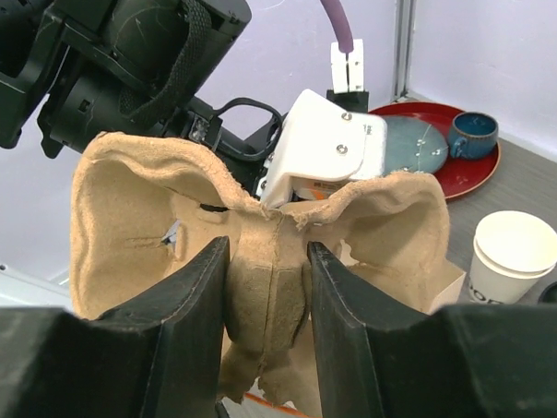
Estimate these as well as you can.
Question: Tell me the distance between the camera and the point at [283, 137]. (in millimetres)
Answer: 180 mm.

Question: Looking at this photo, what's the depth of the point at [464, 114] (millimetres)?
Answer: 689 mm.

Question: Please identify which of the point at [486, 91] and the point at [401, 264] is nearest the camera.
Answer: The point at [401, 264].

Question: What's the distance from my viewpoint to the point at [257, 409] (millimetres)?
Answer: 477 mm.

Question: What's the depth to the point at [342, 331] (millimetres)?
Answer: 75 mm.

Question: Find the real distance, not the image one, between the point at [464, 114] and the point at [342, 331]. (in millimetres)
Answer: 732 mm.

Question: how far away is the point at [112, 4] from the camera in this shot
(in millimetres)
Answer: 149 mm.

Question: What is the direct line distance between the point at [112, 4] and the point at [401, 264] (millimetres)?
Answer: 171 mm.

